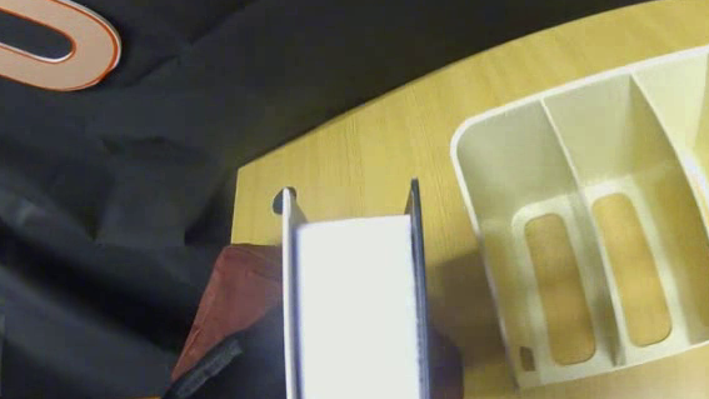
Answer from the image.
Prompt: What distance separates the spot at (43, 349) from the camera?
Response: roughly 67.9 cm

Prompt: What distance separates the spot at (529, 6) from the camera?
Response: roughly 45.0 cm

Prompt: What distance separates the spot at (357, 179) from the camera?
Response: roughly 63.5 cm

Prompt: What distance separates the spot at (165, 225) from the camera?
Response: roughly 76.4 cm

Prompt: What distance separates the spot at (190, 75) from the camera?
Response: roughly 52.4 cm

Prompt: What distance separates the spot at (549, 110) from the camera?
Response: roughly 29.3 cm

